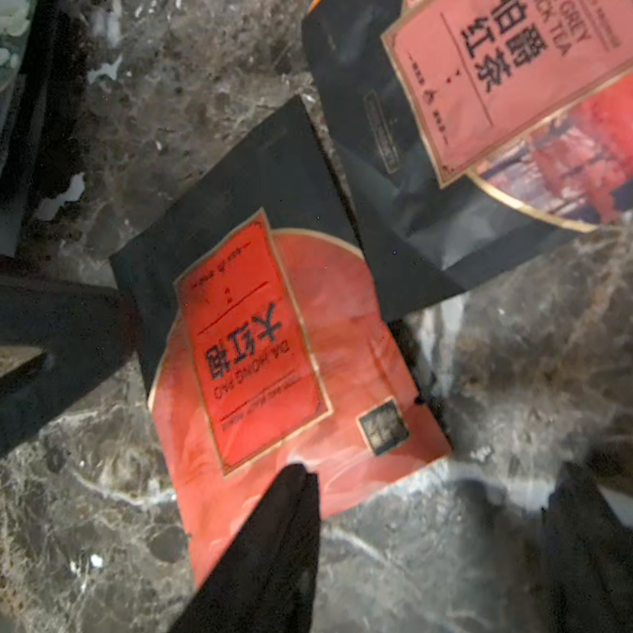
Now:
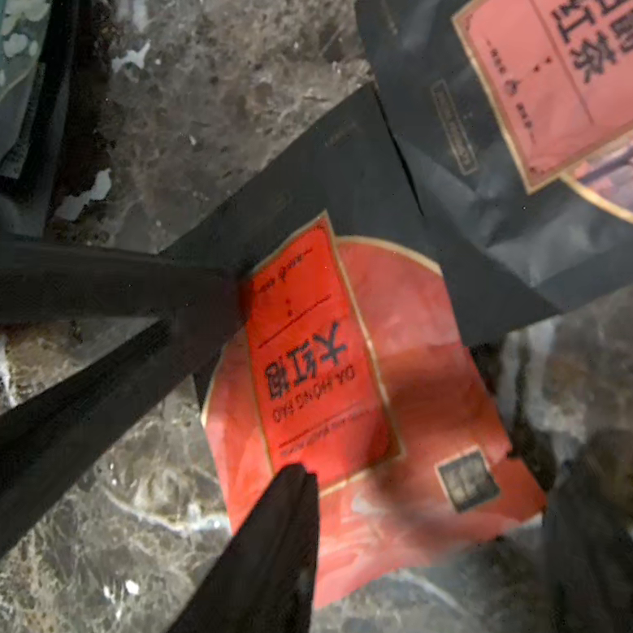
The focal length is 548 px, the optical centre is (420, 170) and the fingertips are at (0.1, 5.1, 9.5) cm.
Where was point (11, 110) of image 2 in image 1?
out of view
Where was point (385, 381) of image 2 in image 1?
[314, 352]
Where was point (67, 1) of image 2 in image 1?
[47, 18]
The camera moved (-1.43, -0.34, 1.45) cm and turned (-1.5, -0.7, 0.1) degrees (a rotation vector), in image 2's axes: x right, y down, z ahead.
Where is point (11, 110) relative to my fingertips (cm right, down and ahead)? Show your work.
Match in image 1: out of view, so can't triangulate
Depth ≈ 16.6 cm
Right of the camera = (x - centre x) × depth / focal length = (11 - 420) × 16.6 / 548 = -12.4 cm
Down from the camera = (y - centre y) × depth / focal length = (110 - 170) × 16.6 / 548 = -1.8 cm
Offset = (right, down, depth) - fingertips = (-12.4, -1.8, 16.6) - (0.1, 5.1, 9.5) = (-12.5, -6.9, 7.1) cm
If I closed now, would that point be between the fingertips? no
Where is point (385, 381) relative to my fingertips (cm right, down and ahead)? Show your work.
Match in image 1: (314, 352)
Lens distortion: small
Without the rotation = (314, 352) rotated by (1.5, 0.7, -0.1) degrees = (322, 336)
Parallax in x = 322 - 385 = -63 px
Pixels from centre = 322 - 420 = -98 px
Depth = (focal length × move right - pixels from centre × move ahead) / parallax = (548 × (-1.43) - (-98) × 1.45) / (-63) = (-783.64 - (-142.1)) / (-63) = -641.54 / (-63) = 10.2 cm
Right of the camera ≈ -0.7 cm
Down from the camera ≈ 3.7 cm
Offset = (right, down, depth) - fingertips = (-0.7, 3.7, 10.2) - (0.1, 5.1, 9.5) = (-0.8, -1.4, 0.7) cm
If I closed now, would that point be between the fingertips? maybe
